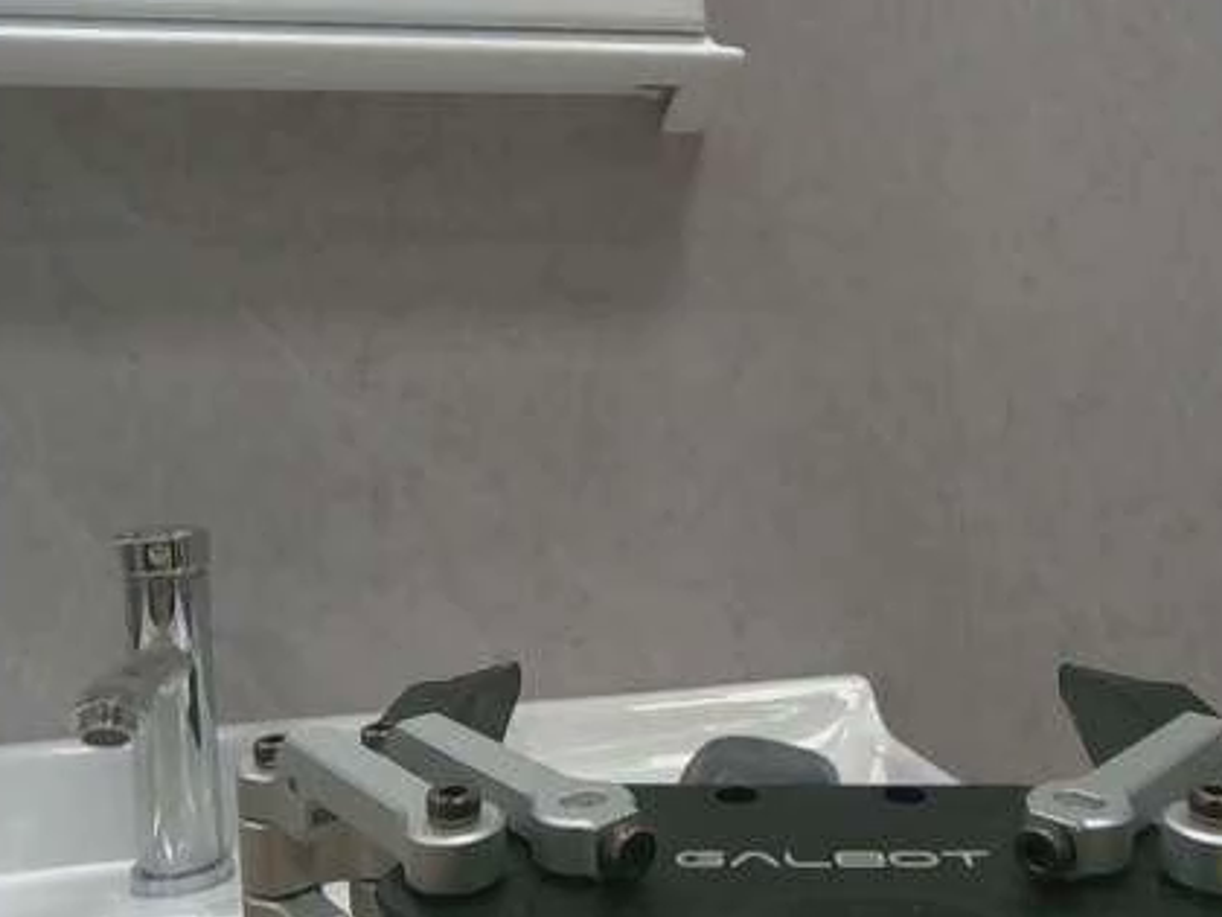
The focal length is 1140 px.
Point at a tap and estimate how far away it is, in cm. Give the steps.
Pixel: (173, 662)
Endpoints: (133, 532), (160, 895)
Size in the image = √((160 − 133)² + (895 − 532)²) = 364 px
Physical size ≈ 19.1 cm
Distance = focal length × physical size ÷ size in the image = 1140 × 19.1 ÷ 364 = 59.8 cm
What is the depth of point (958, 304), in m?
0.780
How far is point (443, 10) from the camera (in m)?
0.610
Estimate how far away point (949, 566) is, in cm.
77.0
